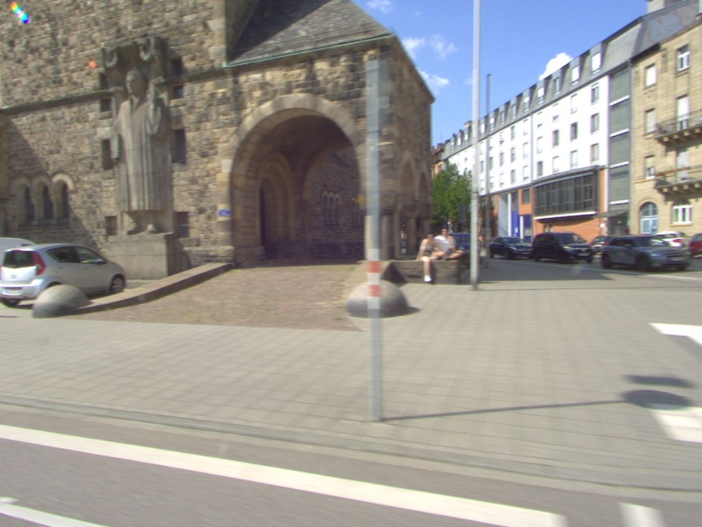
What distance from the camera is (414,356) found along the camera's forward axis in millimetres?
6881

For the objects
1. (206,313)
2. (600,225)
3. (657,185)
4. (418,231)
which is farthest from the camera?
(600,225)

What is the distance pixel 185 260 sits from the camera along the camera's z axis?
17.0m

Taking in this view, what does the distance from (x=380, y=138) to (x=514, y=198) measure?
73191mm

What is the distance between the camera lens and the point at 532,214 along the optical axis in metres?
65.0

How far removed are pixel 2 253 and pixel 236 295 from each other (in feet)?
25.7

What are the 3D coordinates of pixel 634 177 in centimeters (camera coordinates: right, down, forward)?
(2415, -705, 4669)

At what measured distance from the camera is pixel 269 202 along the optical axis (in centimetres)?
2092

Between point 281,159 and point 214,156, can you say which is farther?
point 281,159

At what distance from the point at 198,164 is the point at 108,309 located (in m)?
6.73

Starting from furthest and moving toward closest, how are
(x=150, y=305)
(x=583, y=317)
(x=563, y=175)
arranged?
(x=563, y=175)
(x=150, y=305)
(x=583, y=317)

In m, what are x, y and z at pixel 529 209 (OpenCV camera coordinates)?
(21.86, -6.48, 66.06)

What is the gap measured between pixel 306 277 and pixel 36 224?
12238 mm

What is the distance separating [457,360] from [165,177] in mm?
13658

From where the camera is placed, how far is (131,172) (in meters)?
17.1

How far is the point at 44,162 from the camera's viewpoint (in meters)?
19.0

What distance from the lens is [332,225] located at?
30818 millimetres

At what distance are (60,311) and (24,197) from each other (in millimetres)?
11709

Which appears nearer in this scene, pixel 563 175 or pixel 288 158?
pixel 288 158

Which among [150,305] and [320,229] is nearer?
[150,305]

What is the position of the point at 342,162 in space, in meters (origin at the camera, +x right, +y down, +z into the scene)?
(-0.61, -6.28, 33.18)

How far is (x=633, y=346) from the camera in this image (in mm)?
7458

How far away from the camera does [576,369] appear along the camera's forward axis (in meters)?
6.32
